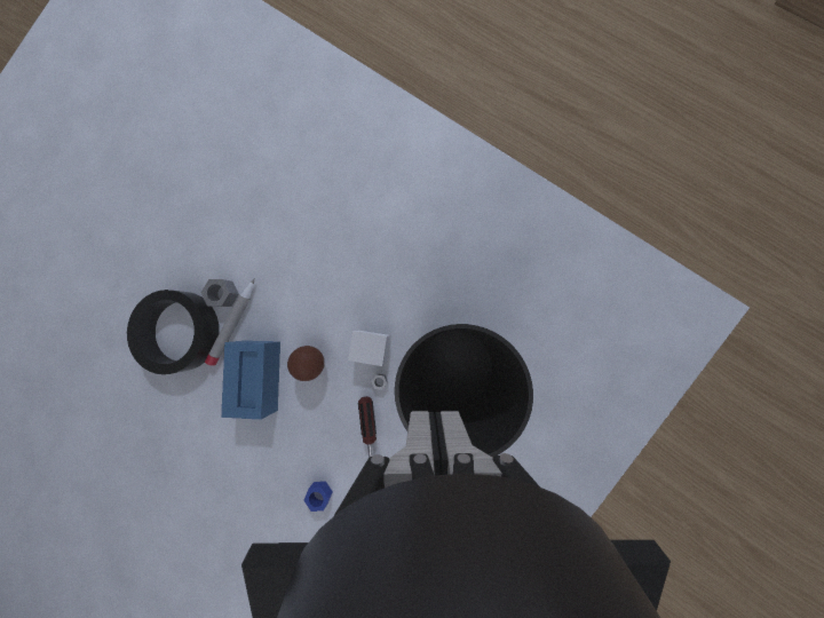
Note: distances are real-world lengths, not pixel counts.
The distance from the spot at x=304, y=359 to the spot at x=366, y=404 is 8 cm.
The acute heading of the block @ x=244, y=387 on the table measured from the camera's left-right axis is 89 degrees.
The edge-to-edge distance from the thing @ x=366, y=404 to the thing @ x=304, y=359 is 5 cm.
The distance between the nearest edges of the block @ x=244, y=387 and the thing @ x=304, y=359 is 2 cm.
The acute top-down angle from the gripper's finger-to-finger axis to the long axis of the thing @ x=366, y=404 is 83 degrees.
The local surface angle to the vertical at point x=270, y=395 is 0 degrees.
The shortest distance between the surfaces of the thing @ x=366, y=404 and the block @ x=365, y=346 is 4 cm.
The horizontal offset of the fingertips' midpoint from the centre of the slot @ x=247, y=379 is 21 cm.
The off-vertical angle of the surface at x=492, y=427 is 2 degrees.
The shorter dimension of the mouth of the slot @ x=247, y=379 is 2 cm.
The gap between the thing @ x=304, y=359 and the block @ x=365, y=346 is 3 cm.
